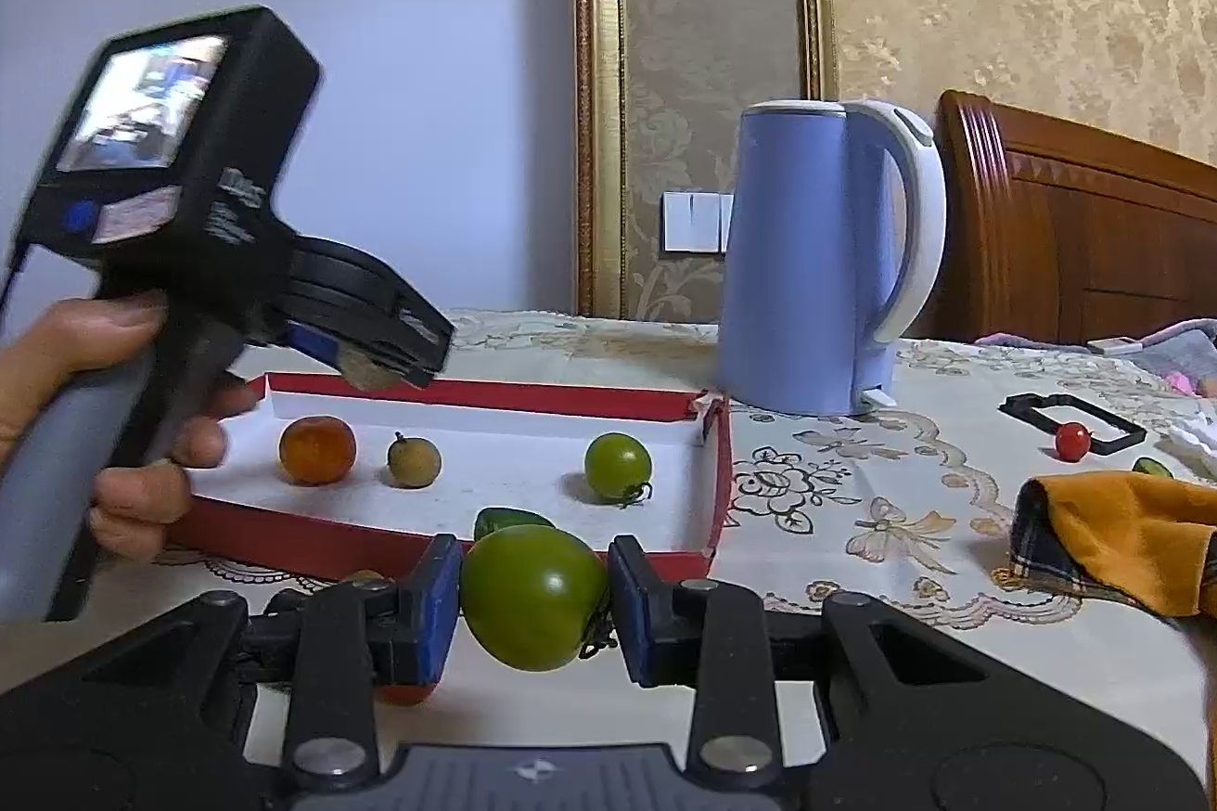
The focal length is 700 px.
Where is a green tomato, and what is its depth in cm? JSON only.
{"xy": [533, 585], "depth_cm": 12.5}
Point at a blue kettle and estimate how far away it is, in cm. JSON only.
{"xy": [817, 301], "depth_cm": 46.5}
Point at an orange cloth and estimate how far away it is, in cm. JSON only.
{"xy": [1116, 531], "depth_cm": 25.3}
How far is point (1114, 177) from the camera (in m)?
0.930
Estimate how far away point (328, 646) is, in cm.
7.7
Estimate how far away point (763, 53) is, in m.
0.935
